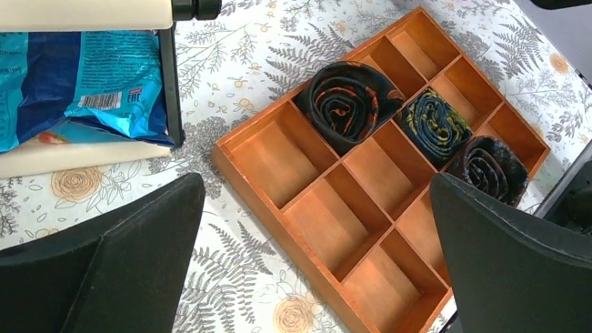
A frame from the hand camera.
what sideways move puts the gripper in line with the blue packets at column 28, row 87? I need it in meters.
left 0.23 metres
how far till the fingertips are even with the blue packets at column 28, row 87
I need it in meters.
about 0.14 metres
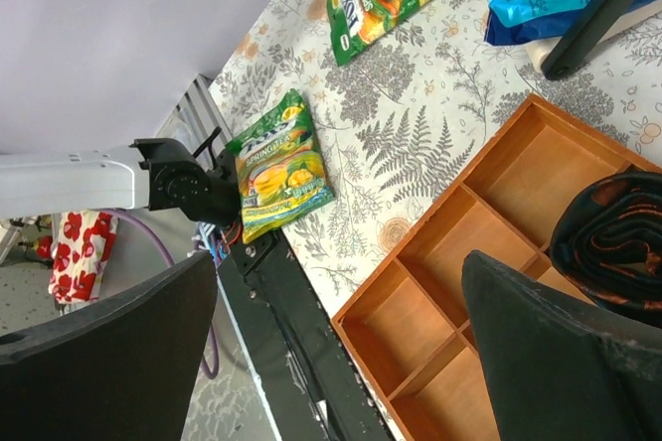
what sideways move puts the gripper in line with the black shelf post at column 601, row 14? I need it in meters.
right 0.18 metres
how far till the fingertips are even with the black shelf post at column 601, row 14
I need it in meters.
about 0.22 metres
